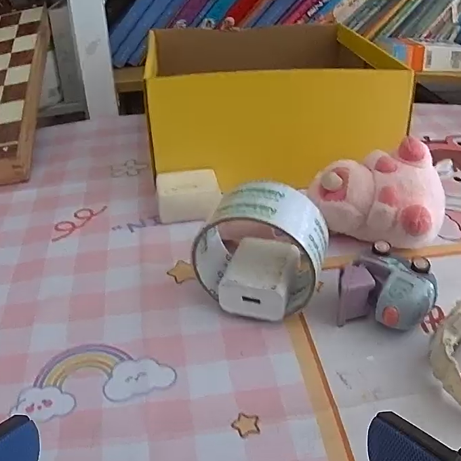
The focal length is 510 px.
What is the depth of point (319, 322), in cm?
33.2
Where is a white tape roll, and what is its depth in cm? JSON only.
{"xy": [266, 202], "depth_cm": 29.6}
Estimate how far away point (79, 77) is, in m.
0.60
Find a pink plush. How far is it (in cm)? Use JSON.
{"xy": [390, 199], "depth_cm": 34.3}
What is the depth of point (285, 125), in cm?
41.9
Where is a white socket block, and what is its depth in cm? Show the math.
Location: (255, 285)
Endpoints: (247, 317), (267, 239)
Size in the image = √((267 − 247)² + (317 − 239)²) = 81 px
Actual size ≈ 5.3 cm
Depth = focal length × actual size ÷ size in the image = 510 × 5.3 ÷ 81 = 33.4 cm
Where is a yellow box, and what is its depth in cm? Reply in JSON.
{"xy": [270, 101], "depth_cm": 40.3}
